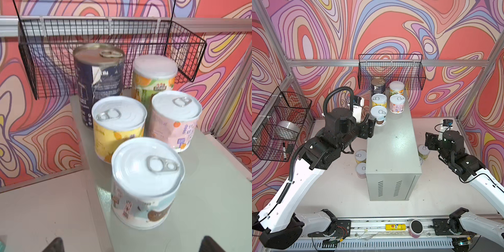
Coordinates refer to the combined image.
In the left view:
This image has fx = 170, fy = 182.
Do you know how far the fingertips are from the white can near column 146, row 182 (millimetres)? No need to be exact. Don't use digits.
Seventy-six millimetres
